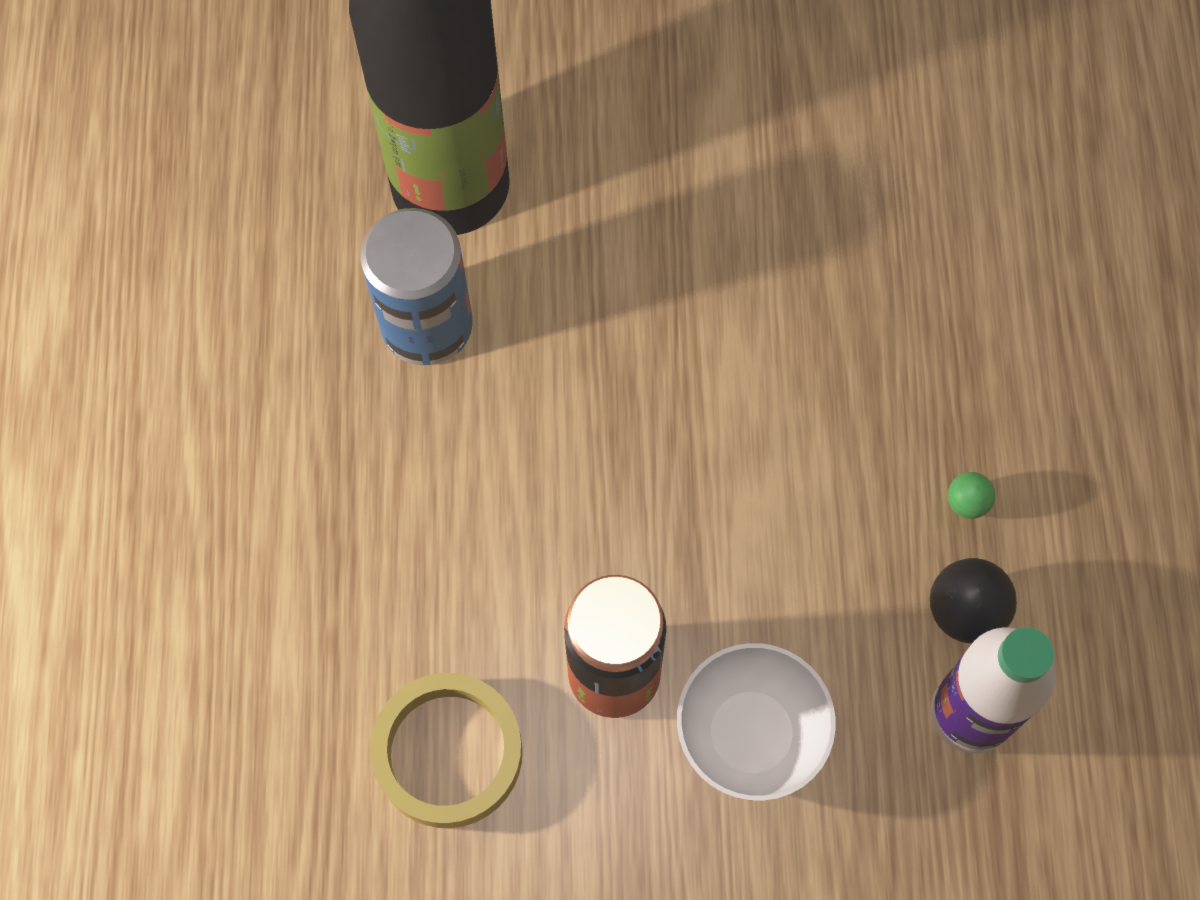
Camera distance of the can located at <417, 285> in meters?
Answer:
1.19 meters
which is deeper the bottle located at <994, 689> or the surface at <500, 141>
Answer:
the surface at <500, 141>
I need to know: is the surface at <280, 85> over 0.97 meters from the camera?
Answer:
yep
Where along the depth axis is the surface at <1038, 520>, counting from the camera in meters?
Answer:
1.26 meters
